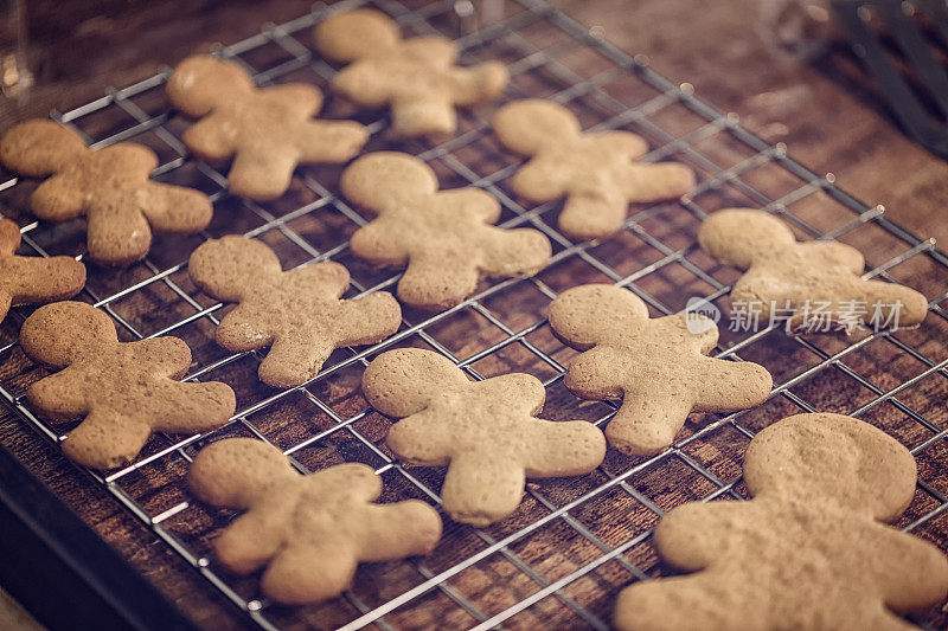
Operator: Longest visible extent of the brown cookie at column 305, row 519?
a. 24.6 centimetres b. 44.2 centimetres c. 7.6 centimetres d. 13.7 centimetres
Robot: c.
